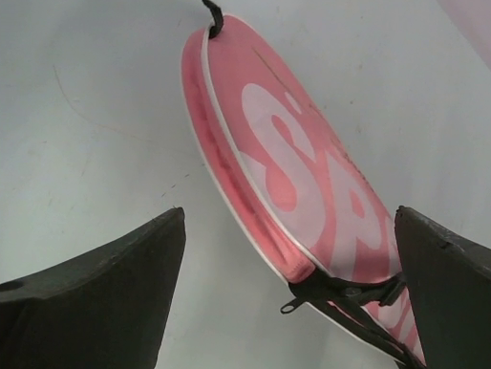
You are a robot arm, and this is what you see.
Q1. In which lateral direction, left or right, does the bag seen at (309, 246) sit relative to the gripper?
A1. Right

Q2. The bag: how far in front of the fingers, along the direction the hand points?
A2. 1.5cm

